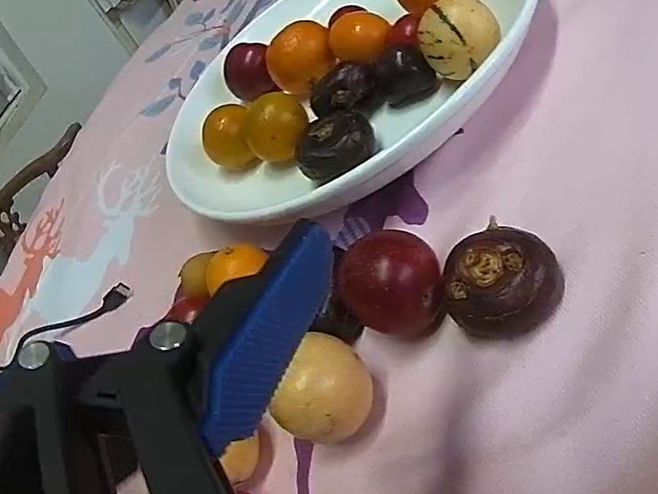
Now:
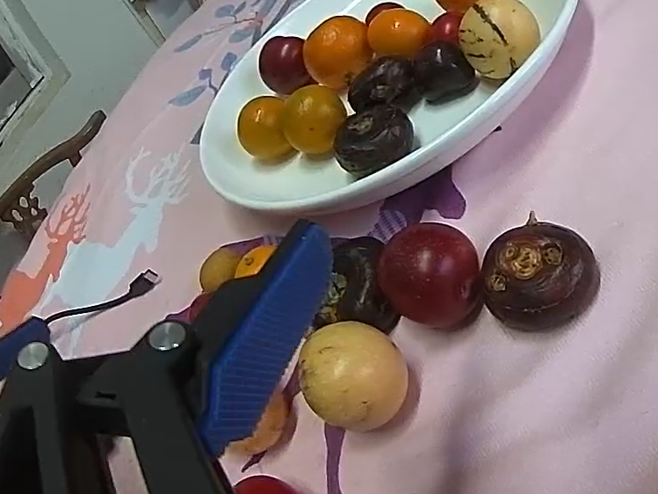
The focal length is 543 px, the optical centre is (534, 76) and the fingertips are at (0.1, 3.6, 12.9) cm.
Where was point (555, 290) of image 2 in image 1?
[517, 297]
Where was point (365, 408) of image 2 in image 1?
[328, 421]
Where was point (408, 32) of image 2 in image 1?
[369, 35]
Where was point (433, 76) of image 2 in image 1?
[394, 80]
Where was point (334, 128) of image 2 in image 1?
[295, 136]
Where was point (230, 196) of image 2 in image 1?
[195, 207]
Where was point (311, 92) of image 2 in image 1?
[273, 100]
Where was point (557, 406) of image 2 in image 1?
[526, 415]
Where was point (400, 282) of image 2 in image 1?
[358, 292]
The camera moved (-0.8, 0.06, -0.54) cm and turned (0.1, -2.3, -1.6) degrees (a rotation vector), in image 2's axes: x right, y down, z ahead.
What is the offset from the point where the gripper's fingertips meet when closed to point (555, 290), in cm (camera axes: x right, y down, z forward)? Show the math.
Match in image 1: (517, 297)
Lens distortion: too large to triangulate
Estimated depth ≈ 17.2 cm
Right of the camera ≈ 0.7 cm
Down from the camera ≈ 7.2 cm
From the fingertips = (right, down, depth) − fingertips = (0.7, 7.2, 17.2) − (0.1, 3.6, 12.9) = (0.6, 3.6, 4.3) cm
Is that point where the fingertips would close? no
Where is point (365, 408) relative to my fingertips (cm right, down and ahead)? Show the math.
Match in image 1: (328, 421)
Lens distortion: too large to triangulate
Estimated depth ≈ 14.8 cm
Right of the camera ≈ -5.6 cm
Down from the camera ≈ 10.9 cm
From the fingertips = (right, down, depth) − fingertips = (-5.6, 10.9, 14.8) − (0.1, 3.6, 12.9) = (-5.7, 7.3, 1.9) cm
Is that point where the fingertips would close? no
